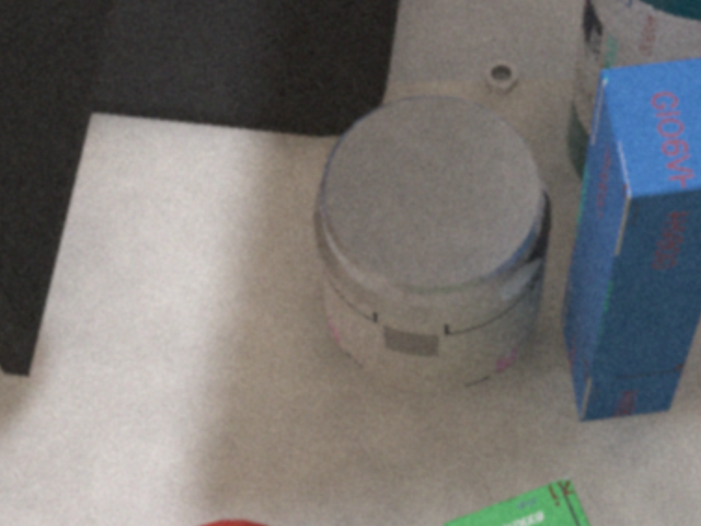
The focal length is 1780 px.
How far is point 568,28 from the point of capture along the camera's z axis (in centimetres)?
76.9

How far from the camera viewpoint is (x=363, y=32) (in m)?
0.760

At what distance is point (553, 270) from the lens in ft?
2.362

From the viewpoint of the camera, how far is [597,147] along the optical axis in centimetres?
56.0

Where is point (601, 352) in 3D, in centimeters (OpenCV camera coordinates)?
(8.8, 3.1, 62.6)

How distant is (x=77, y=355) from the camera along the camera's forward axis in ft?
2.341

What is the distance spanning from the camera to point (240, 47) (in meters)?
0.759

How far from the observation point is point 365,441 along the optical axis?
2.273 ft

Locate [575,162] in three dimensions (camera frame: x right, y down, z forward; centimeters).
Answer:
(9.3, -4.1, 73.3)

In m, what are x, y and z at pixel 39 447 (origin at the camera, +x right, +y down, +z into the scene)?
(-0.120, 0.071, 0.698)

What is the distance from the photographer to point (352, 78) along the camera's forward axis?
2.462 ft

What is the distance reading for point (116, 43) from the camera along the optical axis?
763 mm
